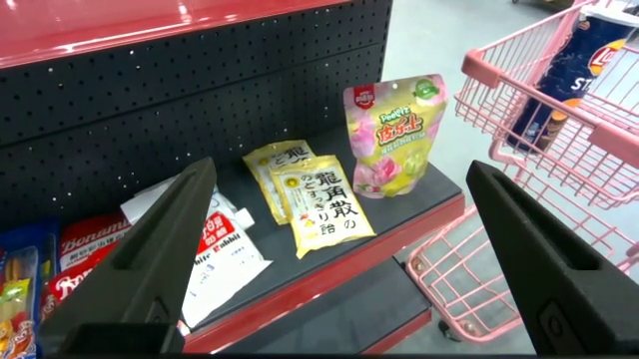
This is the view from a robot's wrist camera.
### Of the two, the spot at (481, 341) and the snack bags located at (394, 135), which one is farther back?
the spot at (481, 341)

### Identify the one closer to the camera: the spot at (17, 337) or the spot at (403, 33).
the spot at (17, 337)

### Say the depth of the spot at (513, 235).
about 9.7 cm

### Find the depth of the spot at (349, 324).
about 83.8 cm

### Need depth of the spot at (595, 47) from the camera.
about 42.2 cm

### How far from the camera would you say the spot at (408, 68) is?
about 213.7 cm

